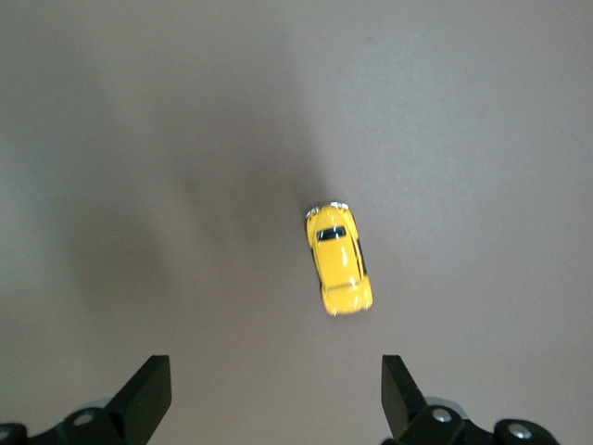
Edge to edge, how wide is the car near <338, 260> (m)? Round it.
The real width of the car near <338, 260> is roughly 0.04 meters.

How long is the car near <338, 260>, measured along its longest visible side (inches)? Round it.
The real-world length of the car near <338, 260> comes to approximately 4 inches.

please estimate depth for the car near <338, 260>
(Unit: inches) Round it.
The estimated depth of the car near <338, 260> from the camera is 13 inches.

